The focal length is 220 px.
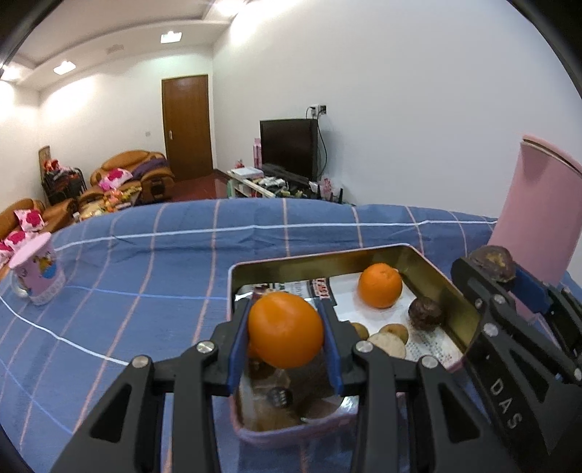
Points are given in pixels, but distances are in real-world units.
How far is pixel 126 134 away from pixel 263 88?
2734 mm

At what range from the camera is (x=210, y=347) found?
0.074 m

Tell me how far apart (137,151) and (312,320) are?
409.8 centimetres

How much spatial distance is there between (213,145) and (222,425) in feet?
14.788

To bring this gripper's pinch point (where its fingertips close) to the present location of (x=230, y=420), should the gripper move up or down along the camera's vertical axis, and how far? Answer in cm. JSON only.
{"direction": "down", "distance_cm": 8.5}

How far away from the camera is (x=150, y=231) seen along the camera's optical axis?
0.883ft

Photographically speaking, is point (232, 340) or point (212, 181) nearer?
point (232, 340)

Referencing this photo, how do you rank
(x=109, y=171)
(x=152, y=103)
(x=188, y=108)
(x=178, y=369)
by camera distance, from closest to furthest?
(x=178, y=369), (x=109, y=171), (x=152, y=103), (x=188, y=108)

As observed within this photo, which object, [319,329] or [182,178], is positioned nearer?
[319,329]

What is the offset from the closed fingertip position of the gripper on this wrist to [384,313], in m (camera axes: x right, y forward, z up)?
(0.101, 0.073, -0.031)

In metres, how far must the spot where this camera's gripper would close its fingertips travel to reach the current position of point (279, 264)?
0.085

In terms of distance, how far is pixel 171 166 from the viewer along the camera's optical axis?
3.575 m

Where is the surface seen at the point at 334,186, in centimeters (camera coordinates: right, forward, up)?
(34.4, 147.2, 43.0)

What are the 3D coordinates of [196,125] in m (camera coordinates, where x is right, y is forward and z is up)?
(-1.649, 3.492, 2.320)

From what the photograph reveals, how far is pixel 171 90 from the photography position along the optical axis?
288.1 cm

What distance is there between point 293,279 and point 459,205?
3.337 feet

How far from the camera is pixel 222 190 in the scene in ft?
10.584

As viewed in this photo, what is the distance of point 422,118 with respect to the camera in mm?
804

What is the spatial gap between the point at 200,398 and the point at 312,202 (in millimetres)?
267

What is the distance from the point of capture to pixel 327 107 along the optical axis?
1324mm

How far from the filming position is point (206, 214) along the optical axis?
0.914ft

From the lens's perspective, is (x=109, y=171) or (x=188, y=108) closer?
(x=109, y=171)

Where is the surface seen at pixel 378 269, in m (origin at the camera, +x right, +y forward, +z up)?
(0.093, 0.207, -0.020)

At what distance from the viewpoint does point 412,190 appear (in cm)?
100.8

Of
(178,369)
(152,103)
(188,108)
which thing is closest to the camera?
(178,369)

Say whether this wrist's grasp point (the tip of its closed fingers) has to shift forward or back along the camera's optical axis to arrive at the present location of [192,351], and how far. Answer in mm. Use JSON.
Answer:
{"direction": "back", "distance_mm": 59}

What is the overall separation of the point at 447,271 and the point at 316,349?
263mm
